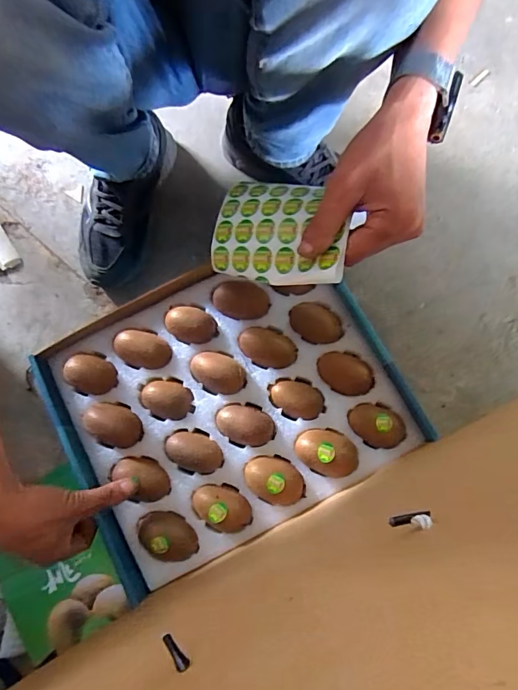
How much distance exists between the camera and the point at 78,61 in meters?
0.325

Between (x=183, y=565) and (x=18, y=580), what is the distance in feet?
0.768

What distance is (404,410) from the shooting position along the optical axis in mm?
504

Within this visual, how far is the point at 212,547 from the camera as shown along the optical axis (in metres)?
0.474

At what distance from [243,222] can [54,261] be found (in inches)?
17.15

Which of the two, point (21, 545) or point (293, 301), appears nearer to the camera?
point (21, 545)

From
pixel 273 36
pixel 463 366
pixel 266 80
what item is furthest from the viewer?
pixel 463 366

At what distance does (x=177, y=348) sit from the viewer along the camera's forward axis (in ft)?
1.721

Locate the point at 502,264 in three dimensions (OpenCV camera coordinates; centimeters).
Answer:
(37.8, -12.6, 66.4)

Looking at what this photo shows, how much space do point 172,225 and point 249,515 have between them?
1.540ft

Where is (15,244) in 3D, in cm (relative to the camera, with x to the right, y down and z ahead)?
(-38.6, -16.0, 67.7)

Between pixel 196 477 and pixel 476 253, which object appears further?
pixel 476 253

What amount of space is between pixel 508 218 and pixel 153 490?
663mm

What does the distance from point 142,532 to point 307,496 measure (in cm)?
19.0

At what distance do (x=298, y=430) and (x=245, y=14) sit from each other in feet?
1.322

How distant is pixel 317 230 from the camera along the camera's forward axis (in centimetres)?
33.5

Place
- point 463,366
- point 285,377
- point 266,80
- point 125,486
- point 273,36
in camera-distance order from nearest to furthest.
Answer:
point 273,36 → point 266,80 → point 125,486 → point 285,377 → point 463,366

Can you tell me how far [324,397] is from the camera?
20.09 inches

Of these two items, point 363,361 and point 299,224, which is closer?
point 299,224

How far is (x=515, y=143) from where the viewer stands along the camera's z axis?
2.309 feet

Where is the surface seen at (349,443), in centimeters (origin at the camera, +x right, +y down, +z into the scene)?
(10.5, 11.4, 49.3)

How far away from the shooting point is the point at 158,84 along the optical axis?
489mm

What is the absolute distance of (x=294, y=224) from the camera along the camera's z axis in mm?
359
